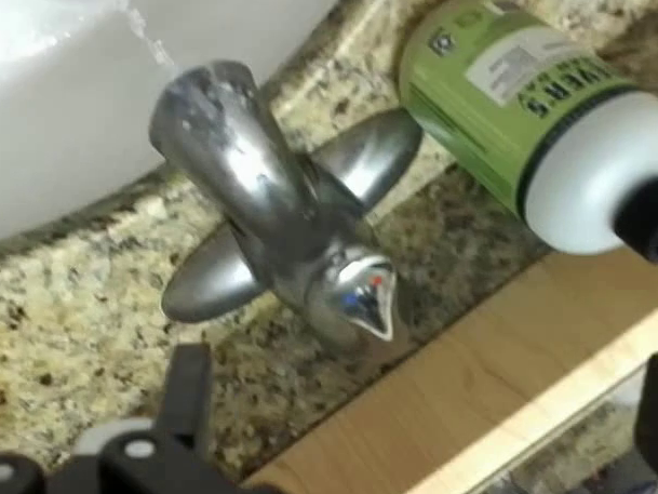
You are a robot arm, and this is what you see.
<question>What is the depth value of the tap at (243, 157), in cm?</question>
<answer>27.3 centimeters</answer>
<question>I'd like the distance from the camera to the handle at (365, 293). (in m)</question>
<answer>0.267 meters</answer>
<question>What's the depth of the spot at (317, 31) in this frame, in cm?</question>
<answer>36.4 centimeters</answer>
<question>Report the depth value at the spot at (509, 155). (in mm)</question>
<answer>313 millimeters</answer>
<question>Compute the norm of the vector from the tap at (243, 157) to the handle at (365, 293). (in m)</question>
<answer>0.063 meters</answer>
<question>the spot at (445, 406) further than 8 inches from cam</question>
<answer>Yes</answer>
